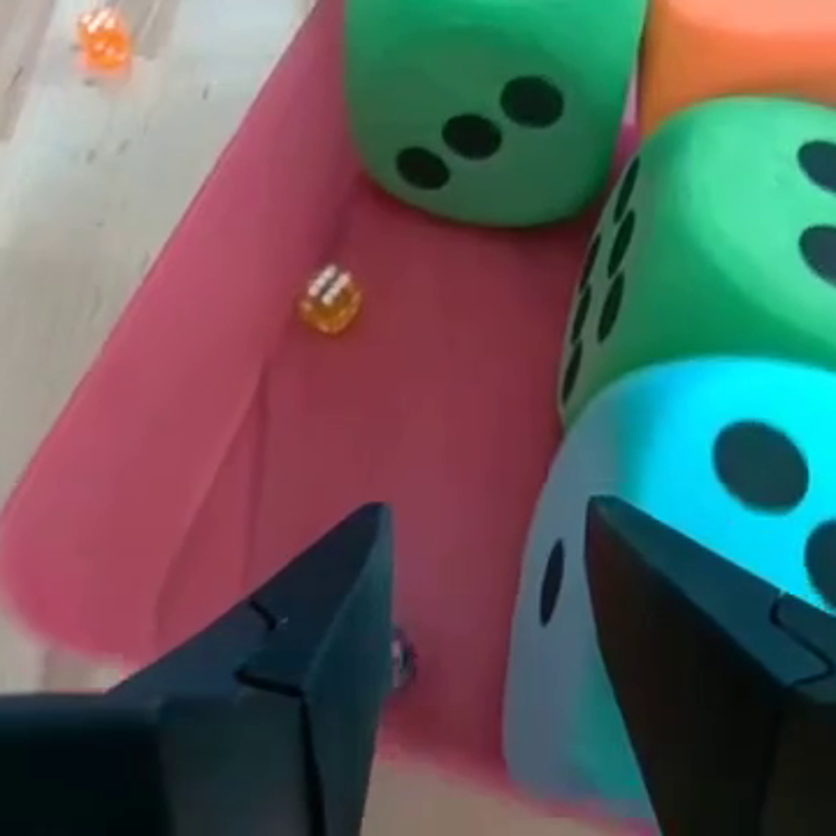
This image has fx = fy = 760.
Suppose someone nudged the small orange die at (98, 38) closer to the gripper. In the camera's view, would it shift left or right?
right
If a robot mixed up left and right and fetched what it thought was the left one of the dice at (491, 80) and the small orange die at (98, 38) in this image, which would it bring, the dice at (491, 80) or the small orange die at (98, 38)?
the dice
